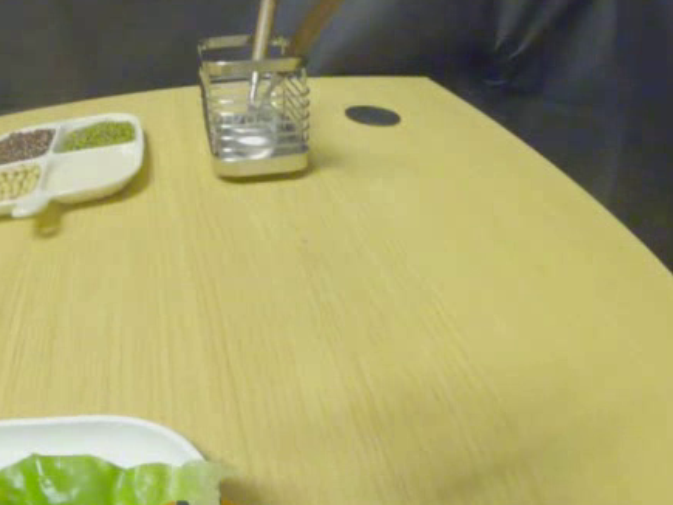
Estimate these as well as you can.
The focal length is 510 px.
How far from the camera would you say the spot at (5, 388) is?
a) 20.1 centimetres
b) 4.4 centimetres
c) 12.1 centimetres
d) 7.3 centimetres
a) 20.1 centimetres

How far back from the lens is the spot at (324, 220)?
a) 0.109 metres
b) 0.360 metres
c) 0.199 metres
b) 0.360 metres

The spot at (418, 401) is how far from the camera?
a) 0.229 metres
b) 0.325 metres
a) 0.229 metres

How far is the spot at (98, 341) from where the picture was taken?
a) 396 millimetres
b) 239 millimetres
b) 239 millimetres

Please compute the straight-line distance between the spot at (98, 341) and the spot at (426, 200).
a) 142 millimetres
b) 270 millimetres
b) 270 millimetres

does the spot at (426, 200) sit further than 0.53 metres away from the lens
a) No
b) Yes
a) No

